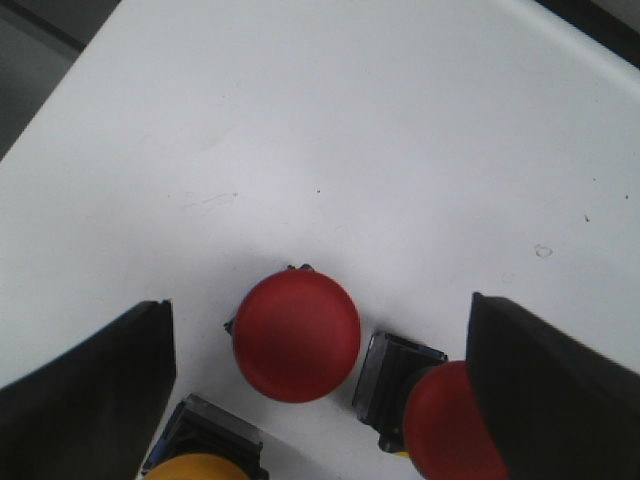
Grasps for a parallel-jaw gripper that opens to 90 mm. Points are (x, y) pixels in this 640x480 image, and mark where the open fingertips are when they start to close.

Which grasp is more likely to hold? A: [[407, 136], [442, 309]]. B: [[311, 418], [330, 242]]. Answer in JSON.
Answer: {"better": "B", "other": "misses"}

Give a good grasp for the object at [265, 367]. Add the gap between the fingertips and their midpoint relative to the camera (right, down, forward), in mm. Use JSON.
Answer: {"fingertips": [[227, 396], [342, 259]], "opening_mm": 62, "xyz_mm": [-12, 39, 176]}

